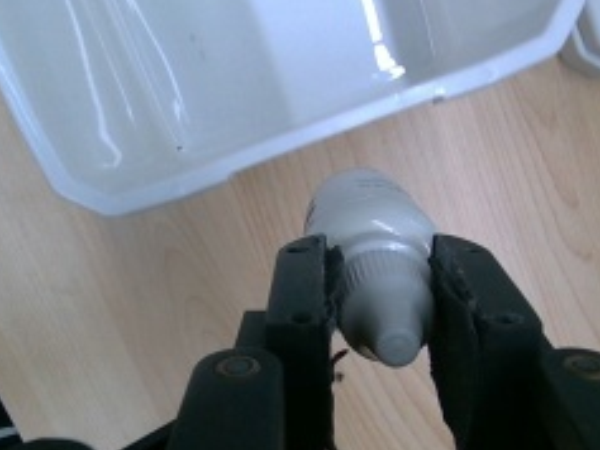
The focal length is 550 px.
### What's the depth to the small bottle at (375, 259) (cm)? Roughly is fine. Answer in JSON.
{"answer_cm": 10}

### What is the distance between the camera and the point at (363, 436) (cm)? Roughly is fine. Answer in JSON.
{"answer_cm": 32}

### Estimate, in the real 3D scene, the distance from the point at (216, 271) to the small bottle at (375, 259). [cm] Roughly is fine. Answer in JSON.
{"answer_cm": 22}

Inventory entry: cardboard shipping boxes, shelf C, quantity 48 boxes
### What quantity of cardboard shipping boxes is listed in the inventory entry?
The entry lists 48 boxes.

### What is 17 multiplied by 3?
51

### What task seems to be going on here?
Picking up or placing an item

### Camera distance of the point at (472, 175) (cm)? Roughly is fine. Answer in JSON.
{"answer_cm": 30}

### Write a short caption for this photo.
Gripper holding a small dropper-style bottle

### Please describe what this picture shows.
Black gripper jaws hold a small whitish-grey bottle with a ridged, tapered cap above a light wood surface, next to a pale plastic container.

